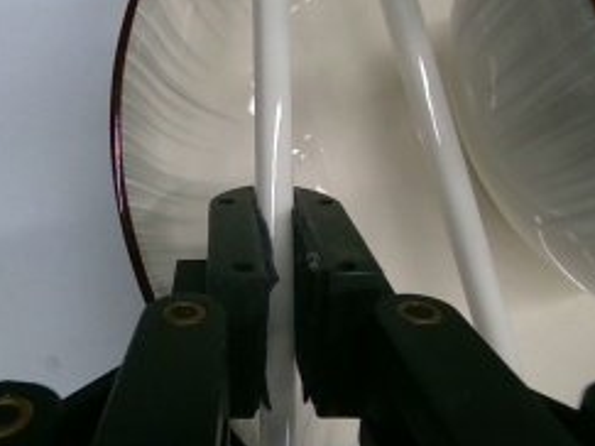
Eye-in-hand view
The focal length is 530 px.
> Depth of the bowl at (561, 148) from the viewer?
It's roughly 8.4 cm from the lens.
> How far back is the spot at (434, 258) relative to the spot at (363, 322), as seen by the camera?
By about 5.4 cm.
> farther from camera: the spot at (135, 128) or the spot at (375, 346)?
The spot at (135, 128) is farther.
> Give me the direct distance from the spot at (363, 322) to the bowl at (561, 148).
~3.9 cm
> The spot at (410, 307) is how far from the camera?
I'd say 7.5 cm.
> So is the spot at (415, 412) further from the camera than 11 cm, would you say? (Y/N)
N
> the depth at the spot at (566, 131)?
It's roughly 8.2 cm from the lens.
> How far from the spot at (410, 307) is the spot at (415, 412)?
They're about 1.7 cm apart.
